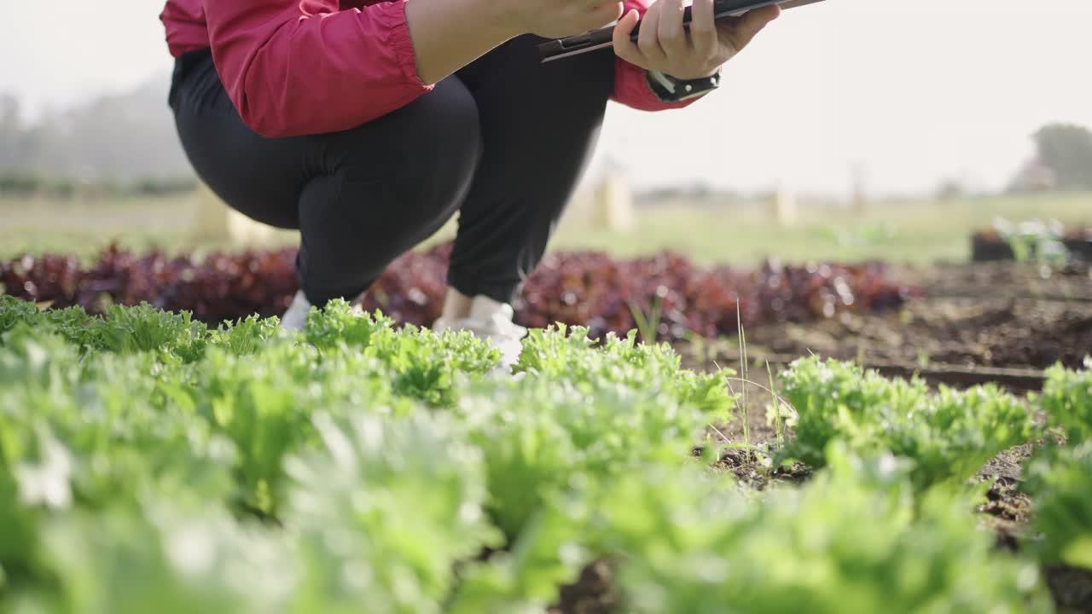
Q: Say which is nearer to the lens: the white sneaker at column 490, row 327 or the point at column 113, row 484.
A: The point at column 113, row 484 is closest.
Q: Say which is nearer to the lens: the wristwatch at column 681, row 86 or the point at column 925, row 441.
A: The point at column 925, row 441 is closest.
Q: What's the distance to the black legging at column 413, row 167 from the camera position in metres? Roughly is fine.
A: Close to 1.5 m.
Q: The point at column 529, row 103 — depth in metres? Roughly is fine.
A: About 1.5 m.
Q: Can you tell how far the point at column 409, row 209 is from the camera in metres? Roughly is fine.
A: I'd estimate 1.5 m.
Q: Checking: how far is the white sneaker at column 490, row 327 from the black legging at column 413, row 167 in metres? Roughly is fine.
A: It comes to 0.3 m.
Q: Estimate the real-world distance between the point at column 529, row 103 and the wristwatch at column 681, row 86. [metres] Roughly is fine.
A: That's roughly 0.2 m.
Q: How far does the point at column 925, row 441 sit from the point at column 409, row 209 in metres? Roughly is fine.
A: It's about 0.7 m.
